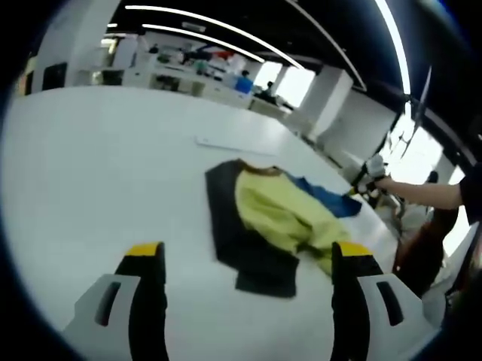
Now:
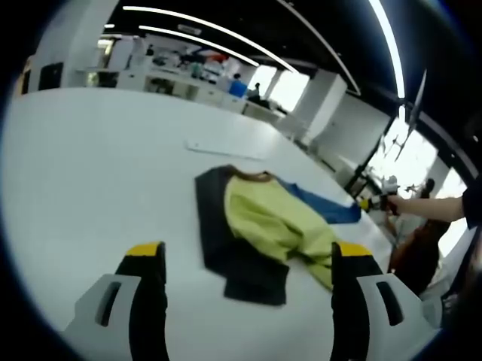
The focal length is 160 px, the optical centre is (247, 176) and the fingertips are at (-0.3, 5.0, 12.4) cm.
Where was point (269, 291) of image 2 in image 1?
[279, 283]
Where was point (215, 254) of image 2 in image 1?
[226, 246]
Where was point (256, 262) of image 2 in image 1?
[267, 254]
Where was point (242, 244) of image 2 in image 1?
[254, 237]
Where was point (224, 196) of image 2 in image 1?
[234, 190]
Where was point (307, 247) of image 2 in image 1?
[316, 240]
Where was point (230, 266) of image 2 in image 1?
[241, 258]
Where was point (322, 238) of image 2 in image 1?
[331, 232]
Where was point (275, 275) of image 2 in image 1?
[285, 267]
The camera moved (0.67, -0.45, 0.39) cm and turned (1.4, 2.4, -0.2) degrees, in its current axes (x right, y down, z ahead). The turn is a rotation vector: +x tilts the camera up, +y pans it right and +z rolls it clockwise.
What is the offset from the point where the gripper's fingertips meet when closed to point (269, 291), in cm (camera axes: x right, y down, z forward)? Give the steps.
In image 1: (279, 283)
Lens distortion: too large to triangulate
Depth by eye ~ 17.1 cm
Right of the camera ~ 2.9 cm
Down from the camera ~ 15.2 cm
From the fingertips = (right, down, depth) - fingertips = (2.9, 15.2, 17.1) - (-0.3, 5.0, 12.4) = (3.2, 10.2, 4.7) cm
Between the fingers? no
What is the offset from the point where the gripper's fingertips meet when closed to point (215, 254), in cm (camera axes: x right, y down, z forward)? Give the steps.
In image 1: (226, 246)
Lens distortion: small
Corrected for the turn = (226, 246) rotated by (-1.4, -2.4, 0.2) degrees = (219, 251)
Parallax in x = 219 - 215 = 4 px, too small to triangulate
Depth by eye ~ 18.4 cm
Right of the camera ~ -4.1 cm
Down from the camera ~ 9.9 cm
From the fingertips = (right, down, depth) - fingertips = (-4.1, 9.9, 18.4) - (-0.3, 5.0, 12.4) = (-3.8, 4.9, 6.0) cm
Between the fingers? no
